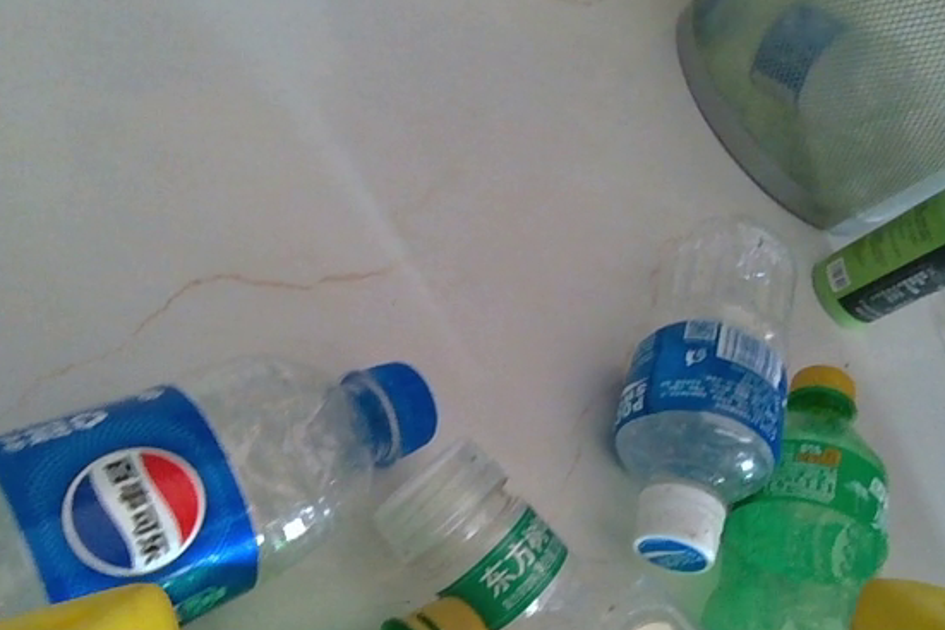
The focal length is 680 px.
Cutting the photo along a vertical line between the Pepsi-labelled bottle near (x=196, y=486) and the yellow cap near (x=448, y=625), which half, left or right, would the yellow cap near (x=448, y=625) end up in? Right.
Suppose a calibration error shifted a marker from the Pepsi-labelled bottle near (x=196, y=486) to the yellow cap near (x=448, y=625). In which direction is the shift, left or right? Right.
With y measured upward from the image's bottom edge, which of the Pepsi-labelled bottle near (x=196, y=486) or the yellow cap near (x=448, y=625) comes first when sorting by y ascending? The yellow cap.
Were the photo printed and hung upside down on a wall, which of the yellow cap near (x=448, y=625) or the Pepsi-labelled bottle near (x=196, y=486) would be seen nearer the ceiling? The yellow cap.
